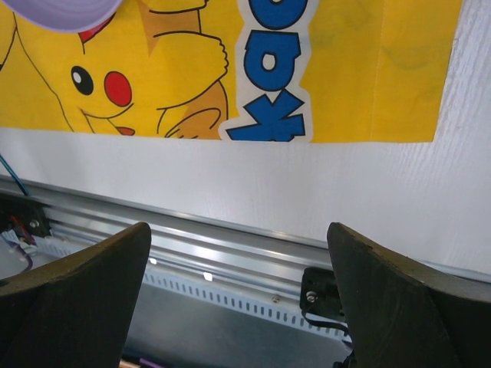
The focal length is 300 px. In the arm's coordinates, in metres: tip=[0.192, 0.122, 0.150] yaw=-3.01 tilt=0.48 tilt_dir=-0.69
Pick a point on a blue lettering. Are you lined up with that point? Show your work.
Blue lettering: pixel (281, 45)
Going straight down, the gripper lands at: (293, 134)
Offset right in the image ≈ -0.015 m
Offset up in the image ≈ 0.071 m
Image right, in the arm's axes = (cos(yaw), sin(yaw)) = (cos(-3.01), sin(-3.01)) = (-0.991, -0.131)
Image up, in the arm's axes = (-sin(yaw), cos(yaw)) = (0.131, -0.991)
Move = offset right * image right + offset up * image up = -0.015 * (-0.991, -0.131) + 0.071 * (0.131, -0.991) = (0.024, -0.068) m
Goal = tip + move = (0.192, 0.122) + (0.024, -0.068) = (0.216, 0.054) m
Length of the move = sqrt(0.024^2 + (-0.068)^2) = 0.072 m
Lined up (within 0.02 m)? 0.072 >= 0.02, so no
